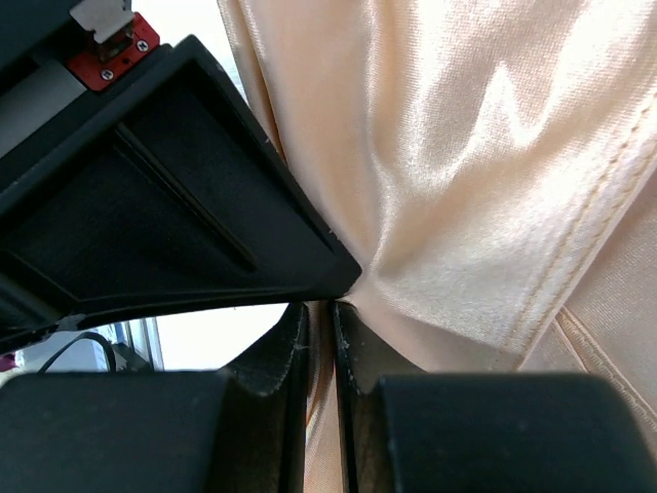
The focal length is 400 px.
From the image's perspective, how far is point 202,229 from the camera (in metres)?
0.10

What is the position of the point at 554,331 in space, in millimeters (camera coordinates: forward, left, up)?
(108, -62, -23)

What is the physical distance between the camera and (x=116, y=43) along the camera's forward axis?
0.275 ft

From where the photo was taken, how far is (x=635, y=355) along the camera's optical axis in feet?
0.31

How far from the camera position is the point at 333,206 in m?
0.14

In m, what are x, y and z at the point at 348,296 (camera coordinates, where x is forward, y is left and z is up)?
(0.144, -0.008, -0.017)

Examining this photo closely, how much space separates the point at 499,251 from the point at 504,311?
0.02 meters

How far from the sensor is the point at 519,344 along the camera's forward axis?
0.11 m

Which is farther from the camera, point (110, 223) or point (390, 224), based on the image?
point (390, 224)

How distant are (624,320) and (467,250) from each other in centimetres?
4.1

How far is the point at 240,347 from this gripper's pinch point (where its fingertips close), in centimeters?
8.3

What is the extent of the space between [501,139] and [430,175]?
0.02m

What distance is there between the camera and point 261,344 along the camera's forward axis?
0.10 metres

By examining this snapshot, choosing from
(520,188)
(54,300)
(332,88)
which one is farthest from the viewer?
(332,88)

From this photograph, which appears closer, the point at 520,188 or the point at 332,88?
the point at 520,188

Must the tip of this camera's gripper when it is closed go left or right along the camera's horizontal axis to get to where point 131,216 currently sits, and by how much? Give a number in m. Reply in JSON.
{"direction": "left", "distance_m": 0.043}

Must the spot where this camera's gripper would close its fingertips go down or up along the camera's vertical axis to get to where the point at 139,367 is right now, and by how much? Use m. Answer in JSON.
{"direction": "down", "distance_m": 0.069}

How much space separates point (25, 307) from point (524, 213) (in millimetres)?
116

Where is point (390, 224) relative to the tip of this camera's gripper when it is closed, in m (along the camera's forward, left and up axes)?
(-0.020, -0.022, 0.028)

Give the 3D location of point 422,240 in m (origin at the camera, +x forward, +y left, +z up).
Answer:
(0.124, -0.030, 0.002)

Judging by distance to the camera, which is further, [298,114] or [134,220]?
[298,114]

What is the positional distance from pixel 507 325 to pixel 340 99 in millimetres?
85

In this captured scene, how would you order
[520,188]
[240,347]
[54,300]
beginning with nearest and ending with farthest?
[54,300], [520,188], [240,347]

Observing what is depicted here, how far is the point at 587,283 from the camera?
0.10 m

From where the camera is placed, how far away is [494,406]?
0.03 metres

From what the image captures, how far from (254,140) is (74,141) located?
0.04m

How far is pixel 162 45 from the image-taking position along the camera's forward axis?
0.09 metres
